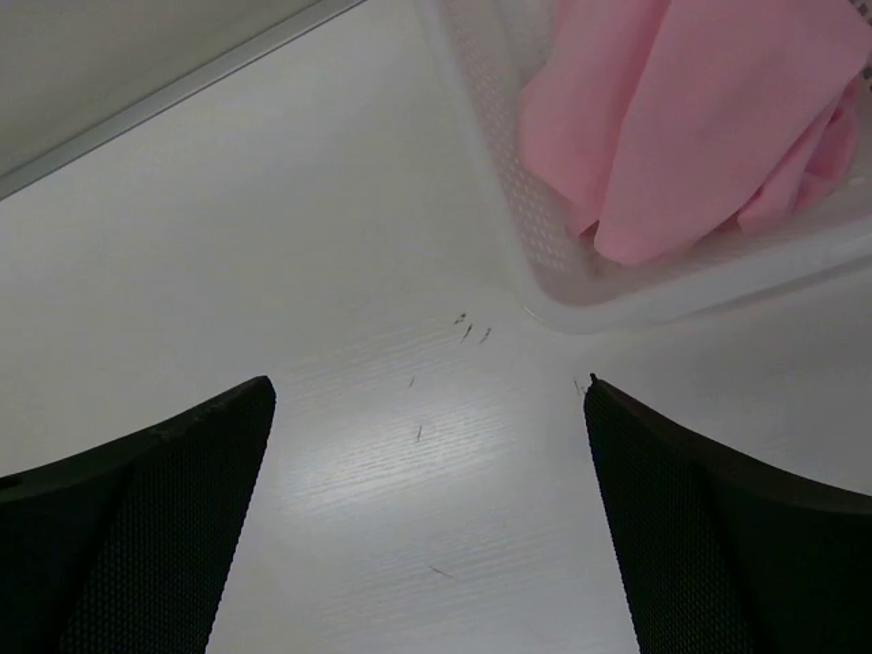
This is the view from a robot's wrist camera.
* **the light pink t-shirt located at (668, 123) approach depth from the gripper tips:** 0.159 m
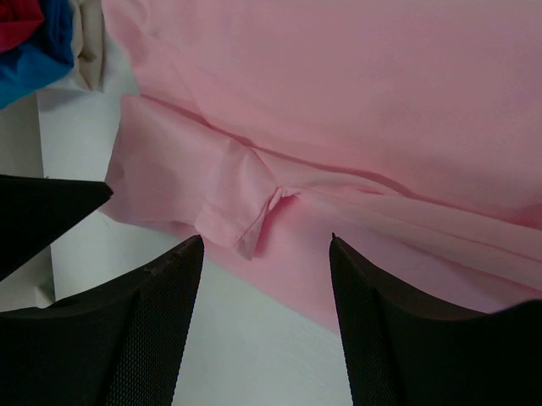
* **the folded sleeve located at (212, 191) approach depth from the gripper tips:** 0.063 m
